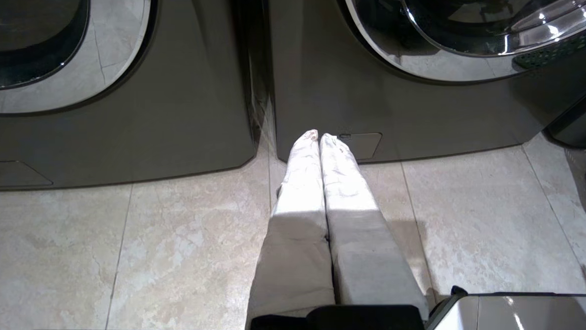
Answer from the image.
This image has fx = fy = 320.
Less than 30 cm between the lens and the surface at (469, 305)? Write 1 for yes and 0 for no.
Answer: 0
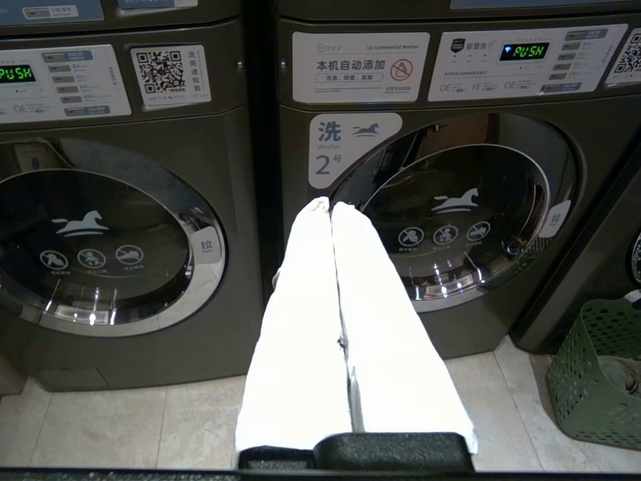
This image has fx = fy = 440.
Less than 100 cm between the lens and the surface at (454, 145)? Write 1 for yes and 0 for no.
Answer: 1
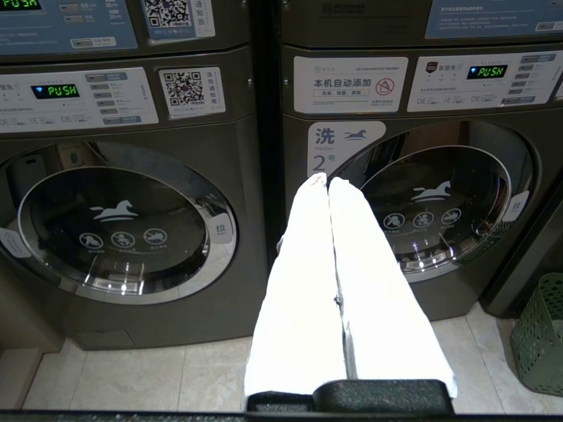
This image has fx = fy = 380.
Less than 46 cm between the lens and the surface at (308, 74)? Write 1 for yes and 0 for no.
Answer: 0
